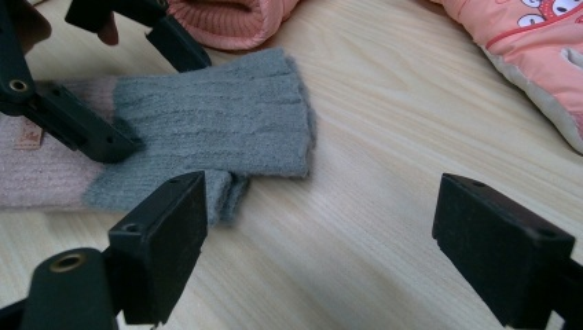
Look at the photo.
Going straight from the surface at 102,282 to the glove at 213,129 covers one hundred fourteen millimetres.
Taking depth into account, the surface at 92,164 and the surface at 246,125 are eighty-three millimetres apart.
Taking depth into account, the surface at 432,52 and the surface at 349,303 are one hundred seventy-one millimetres apart.
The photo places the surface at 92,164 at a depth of one hundred fifty-five millimetres.
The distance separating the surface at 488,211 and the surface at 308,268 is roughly eighty-one millimetres.
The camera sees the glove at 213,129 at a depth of one hundred sixty millimetres.
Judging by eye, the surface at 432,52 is two hundred three millimetres from the camera.
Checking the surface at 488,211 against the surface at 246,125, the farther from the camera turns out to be the surface at 246,125.
